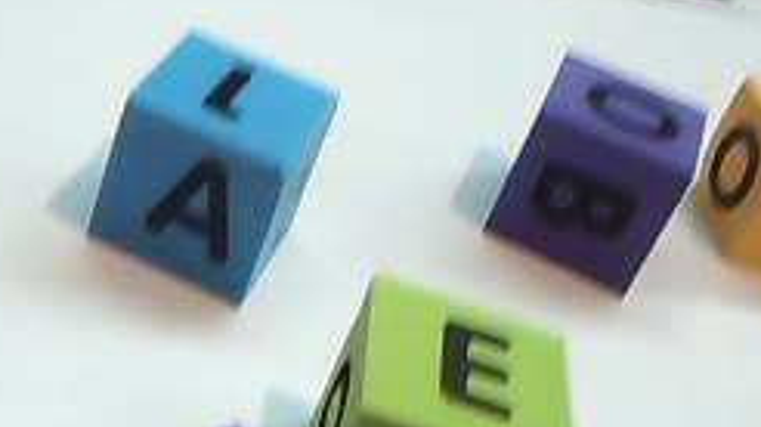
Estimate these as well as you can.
To make the purple block at (601, 171)'s bounding box enclose the blue cube at (218, 140) as well, do you extend it on the left or right side? Answer: left
Is the blue cube at (218, 140)'s pixel column index in the image higher than the purple block at (601, 171)'s? Answer: no
